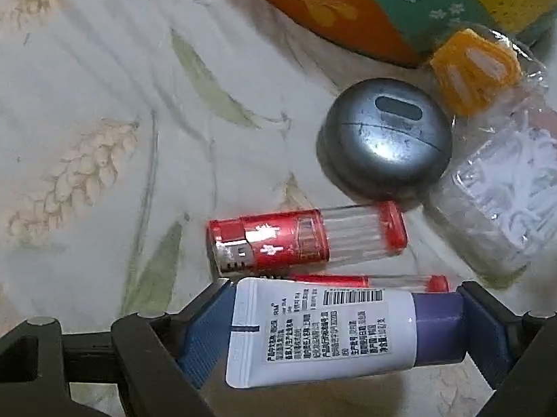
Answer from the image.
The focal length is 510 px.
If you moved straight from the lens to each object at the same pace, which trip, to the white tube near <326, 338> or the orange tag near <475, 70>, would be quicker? the white tube
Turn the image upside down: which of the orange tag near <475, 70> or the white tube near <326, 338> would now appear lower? the orange tag
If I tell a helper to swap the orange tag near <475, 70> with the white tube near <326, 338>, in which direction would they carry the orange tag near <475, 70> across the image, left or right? left
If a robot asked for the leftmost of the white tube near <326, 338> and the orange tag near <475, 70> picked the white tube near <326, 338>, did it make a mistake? no
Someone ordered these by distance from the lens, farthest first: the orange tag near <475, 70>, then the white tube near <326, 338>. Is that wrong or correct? correct
